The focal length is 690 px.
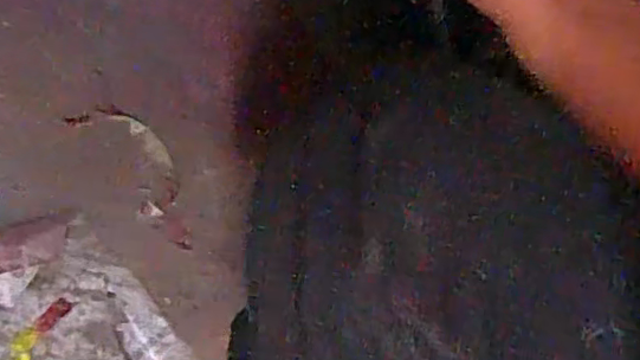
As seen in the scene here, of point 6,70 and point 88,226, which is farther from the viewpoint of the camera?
point 6,70

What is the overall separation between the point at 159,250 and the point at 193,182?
80mm

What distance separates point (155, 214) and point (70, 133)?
13.8 centimetres

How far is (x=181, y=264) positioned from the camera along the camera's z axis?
69.2cm

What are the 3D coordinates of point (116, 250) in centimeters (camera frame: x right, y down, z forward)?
(-20.6, 7.1, 69.5)

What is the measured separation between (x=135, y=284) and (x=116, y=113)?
0.198 meters

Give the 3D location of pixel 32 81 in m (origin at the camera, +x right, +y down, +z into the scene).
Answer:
(-0.331, -0.114, 0.791)

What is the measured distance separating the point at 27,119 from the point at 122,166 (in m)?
0.125

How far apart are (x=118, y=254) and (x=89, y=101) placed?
0.633 ft

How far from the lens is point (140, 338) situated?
0.660 metres

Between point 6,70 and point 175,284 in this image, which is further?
point 6,70

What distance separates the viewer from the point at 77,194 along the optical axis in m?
0.719

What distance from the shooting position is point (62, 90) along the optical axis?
30.96 inches

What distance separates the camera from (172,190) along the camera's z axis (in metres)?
0.721

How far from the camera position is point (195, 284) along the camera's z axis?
68.4 cm

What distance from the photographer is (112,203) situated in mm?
716

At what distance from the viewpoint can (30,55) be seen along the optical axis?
0.807m

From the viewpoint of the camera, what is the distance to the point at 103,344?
65.8 cm

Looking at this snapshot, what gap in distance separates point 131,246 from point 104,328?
0.084 metres

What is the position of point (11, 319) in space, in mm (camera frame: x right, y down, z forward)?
(-298, 134, 661)
